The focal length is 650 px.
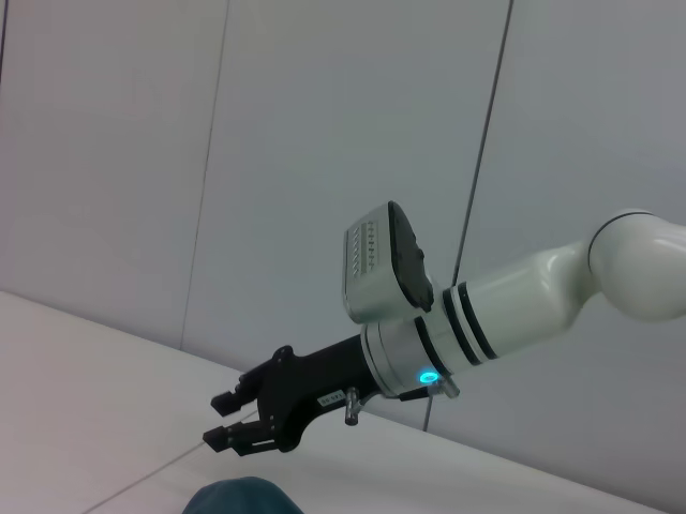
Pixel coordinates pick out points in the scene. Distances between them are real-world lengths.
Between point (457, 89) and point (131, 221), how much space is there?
1.728 ft

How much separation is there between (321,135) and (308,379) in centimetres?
45.1

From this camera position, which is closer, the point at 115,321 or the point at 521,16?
the point at 521,16

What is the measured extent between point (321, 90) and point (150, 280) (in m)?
0.392

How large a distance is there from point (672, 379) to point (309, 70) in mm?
593

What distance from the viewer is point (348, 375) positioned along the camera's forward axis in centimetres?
51.0

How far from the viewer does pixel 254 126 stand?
0.922 m

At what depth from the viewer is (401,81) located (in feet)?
2.763

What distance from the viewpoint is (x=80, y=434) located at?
67.6 centimetres

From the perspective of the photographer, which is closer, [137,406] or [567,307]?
[567,307]

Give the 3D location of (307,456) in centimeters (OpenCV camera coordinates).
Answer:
(-3.1, 21.4, 71.8)

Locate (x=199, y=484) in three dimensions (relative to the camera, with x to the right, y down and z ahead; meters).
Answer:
(-0.128, 0.211, 0.621)

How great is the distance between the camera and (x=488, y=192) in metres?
0.815

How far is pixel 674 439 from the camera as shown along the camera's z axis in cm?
76.1

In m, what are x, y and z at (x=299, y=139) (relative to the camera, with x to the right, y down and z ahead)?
(-0.050, -0.168, 0.900)

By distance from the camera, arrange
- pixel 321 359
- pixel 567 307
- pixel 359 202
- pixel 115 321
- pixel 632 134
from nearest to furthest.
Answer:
1. pixel 567 307
2. pixel 321 359
3. pixel 632 134
4. pixel 359 202
5. pixel 115 321

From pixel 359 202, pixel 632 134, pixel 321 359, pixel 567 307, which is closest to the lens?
pixel 567 307

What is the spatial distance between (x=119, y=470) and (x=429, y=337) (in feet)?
1.099

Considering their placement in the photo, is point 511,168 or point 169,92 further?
point 169,92

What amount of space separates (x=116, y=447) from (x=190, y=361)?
0.948 feet

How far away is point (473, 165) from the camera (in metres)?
0.820

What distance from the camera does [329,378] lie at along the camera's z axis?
517 millimetres

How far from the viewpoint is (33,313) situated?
3.367ft
